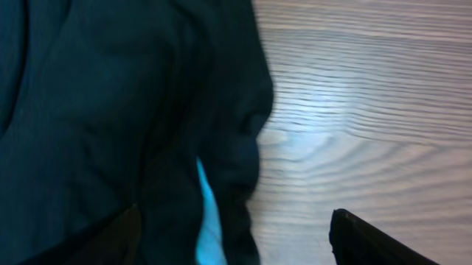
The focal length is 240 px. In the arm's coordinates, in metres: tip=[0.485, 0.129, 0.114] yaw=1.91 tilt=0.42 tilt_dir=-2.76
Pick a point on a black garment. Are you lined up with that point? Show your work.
Black garment: pixel (136, 84)
Where the gripper would land: (237, 176)
Offset right in the image ~ -0.080 m
Offset up in the image ~ 0.068 m
Image right, in the arm's axes = (cos(yaw), sin(yaw)) = (cos(1.91), sin(1.91)) = (-0.333, 0.943)
Image up, in the arm's axes = (-sin(yaw), cos(yaw)) = (-0.943, -0.333)
Move = offset right * image right + offset up * image up = -0.080 * (-0.333, 0.943) + 0.068 * (-0.943, -0.333) = (-0.037, -0.098) m
Goal = tip + move = (0.485, 0.129) + (-0.037, -0.098) = (0.448, 0.031) m
Distance to move = sqrt((-0.037)**2 + (-0.098)**2) = 0.105 m
Lined up (within 0.02 m)? 0.105 >= 0.02, so no
